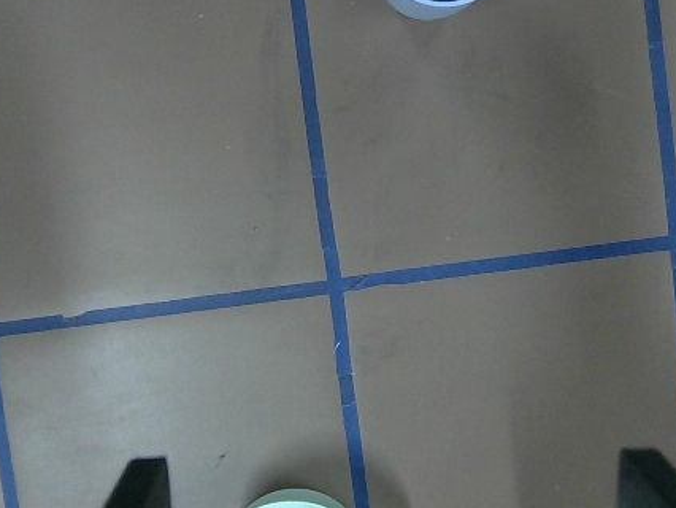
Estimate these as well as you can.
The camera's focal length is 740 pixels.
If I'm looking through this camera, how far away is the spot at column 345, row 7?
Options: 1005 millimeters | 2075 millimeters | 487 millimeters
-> 487 millimeters
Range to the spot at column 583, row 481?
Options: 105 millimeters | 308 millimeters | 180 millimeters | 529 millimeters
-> 529 millimeters
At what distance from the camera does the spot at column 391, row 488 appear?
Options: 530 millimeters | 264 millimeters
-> 530 millimeters
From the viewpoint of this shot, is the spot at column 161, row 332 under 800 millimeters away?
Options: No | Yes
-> Yes
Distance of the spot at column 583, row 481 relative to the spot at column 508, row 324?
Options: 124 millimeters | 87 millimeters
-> 124 millimeters
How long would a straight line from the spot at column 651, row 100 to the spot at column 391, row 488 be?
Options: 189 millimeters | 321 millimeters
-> 321 millimeters
